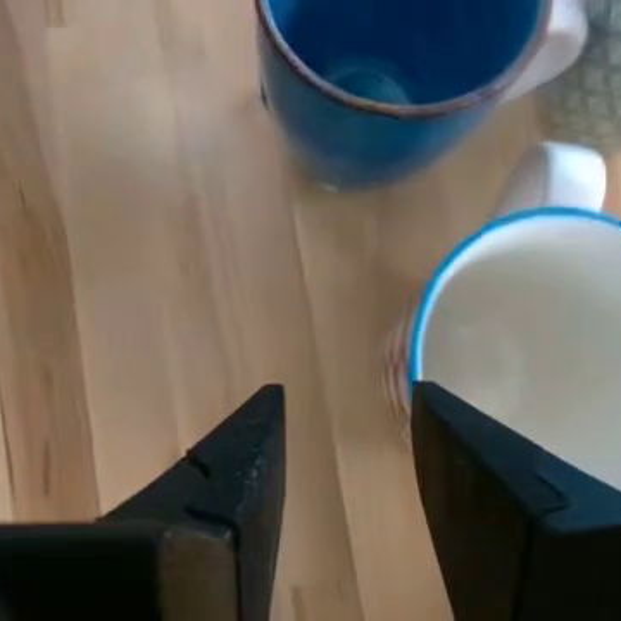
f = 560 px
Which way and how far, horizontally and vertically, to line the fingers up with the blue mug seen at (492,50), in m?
Correction is 0.052 m right and 0.071 m up.
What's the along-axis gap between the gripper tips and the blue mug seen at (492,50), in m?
About 0.103 m, forward only.
